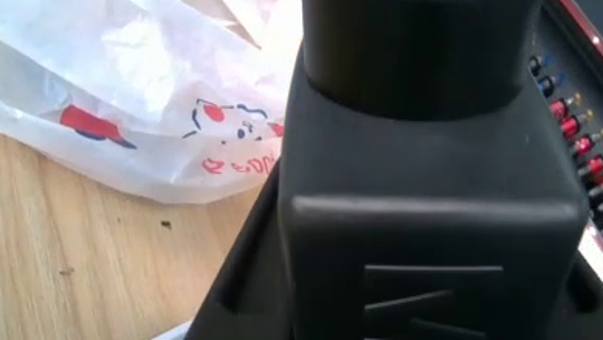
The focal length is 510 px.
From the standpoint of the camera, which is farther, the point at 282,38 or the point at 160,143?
the point at 282,38

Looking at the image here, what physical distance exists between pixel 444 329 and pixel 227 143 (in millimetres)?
193

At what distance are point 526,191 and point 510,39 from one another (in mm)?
19

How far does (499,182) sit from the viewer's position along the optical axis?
53 mm

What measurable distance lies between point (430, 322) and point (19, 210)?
161mm

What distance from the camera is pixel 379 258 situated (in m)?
0.054

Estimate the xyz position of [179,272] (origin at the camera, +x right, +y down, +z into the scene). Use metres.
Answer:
(-0.053, 0.045, 0.230)

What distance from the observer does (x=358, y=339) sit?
0.064 meters

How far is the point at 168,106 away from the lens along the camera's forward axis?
0.689 feet

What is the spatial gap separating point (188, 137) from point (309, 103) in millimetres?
163

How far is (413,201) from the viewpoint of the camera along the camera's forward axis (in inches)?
2.05

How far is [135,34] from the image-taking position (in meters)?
0.198

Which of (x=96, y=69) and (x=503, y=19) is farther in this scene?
(x=96, y=69)

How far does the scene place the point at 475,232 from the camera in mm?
51

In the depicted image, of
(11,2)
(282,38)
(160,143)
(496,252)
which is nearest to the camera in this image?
(496,252)

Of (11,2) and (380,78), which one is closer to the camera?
(380,78)

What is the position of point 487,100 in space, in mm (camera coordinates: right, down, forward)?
(23, -9, 62)

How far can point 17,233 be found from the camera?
0.570ft

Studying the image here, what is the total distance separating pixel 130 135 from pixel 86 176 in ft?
0.086

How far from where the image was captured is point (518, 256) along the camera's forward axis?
0.053 m

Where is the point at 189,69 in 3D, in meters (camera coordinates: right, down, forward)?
(-0.044, -0.040, 0.212)

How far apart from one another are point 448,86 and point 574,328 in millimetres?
43

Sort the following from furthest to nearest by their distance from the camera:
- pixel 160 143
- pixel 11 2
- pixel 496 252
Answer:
pixel 160 143 → pixel 11 2 → pixel 496 252
